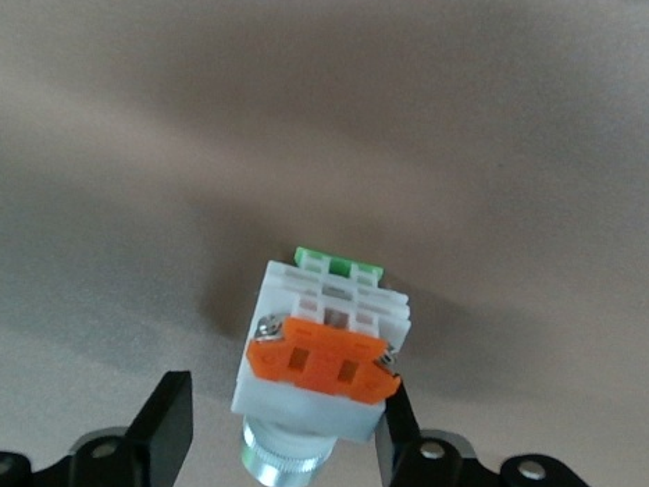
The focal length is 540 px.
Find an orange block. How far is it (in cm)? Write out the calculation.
Pixel: (321, 358)
Endpoints: (252, 341), (399, 377)
Apparent span = sqrt((399 - 252)**2 + (377 - 341)**2) = 151 px
Physical span ~ 3.5 cm
Depth = focal length * physical span / apparent span = 540 * 3.5 / 151 = 12.5 cm
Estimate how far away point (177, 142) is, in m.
0.132
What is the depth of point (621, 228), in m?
0.135
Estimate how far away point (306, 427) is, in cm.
13.3
